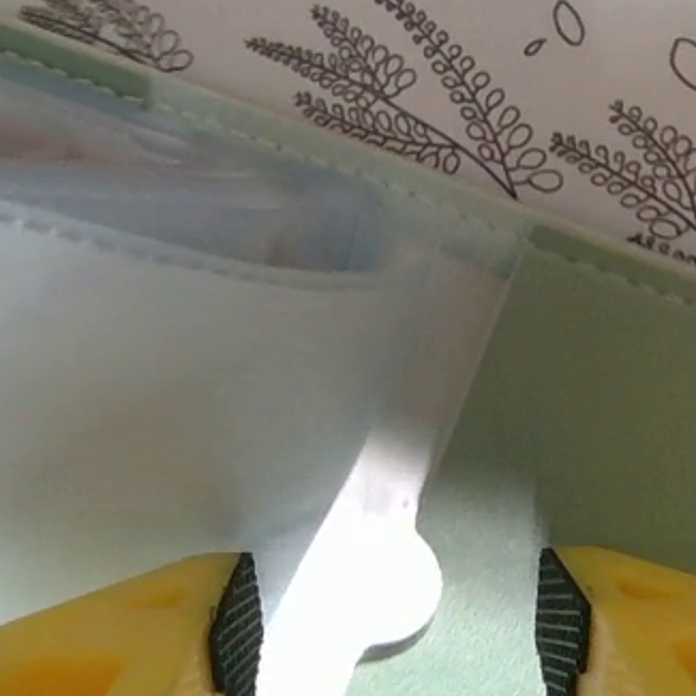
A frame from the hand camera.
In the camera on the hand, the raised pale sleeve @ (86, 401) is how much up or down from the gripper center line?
up 0.018 meters
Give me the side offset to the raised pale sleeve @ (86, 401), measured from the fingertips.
left 0.036 meters
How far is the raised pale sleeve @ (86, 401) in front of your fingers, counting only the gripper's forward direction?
0.010 meters
